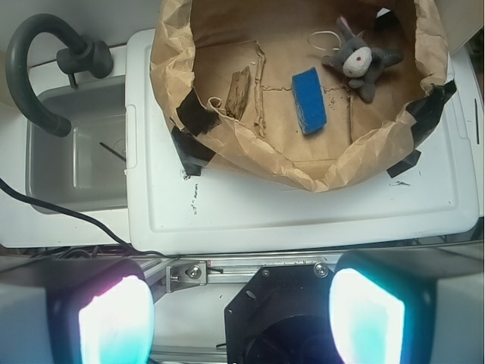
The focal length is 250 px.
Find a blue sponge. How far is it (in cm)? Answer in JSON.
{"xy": [308, 99], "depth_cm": 27.1}
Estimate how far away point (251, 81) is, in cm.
29.6
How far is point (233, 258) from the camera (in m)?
0.279
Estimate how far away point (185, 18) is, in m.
0.201
